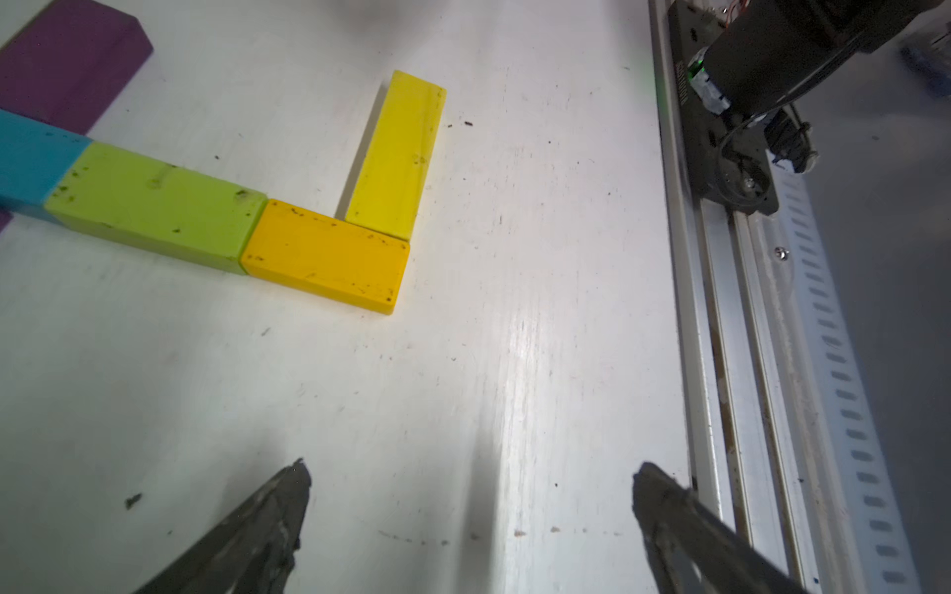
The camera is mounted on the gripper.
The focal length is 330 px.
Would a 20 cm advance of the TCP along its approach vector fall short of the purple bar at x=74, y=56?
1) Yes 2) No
2)
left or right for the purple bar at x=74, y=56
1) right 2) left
2)
